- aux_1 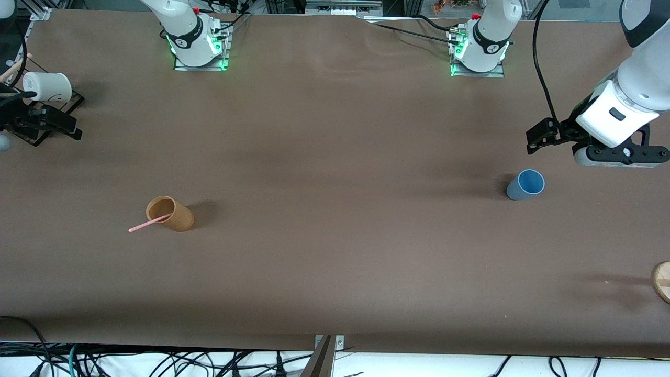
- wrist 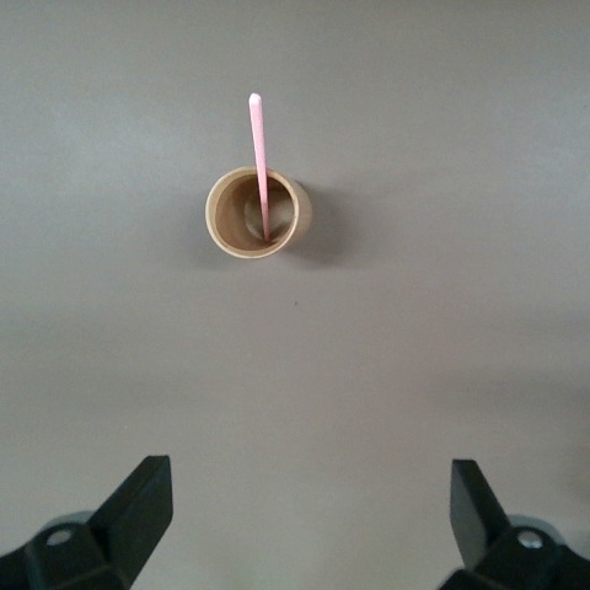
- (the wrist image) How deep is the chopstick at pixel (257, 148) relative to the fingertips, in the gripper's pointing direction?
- 22.6 centimeters
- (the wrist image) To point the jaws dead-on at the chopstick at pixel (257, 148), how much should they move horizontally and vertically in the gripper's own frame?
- 5.7 centimeters left, 15.1 centimeters up
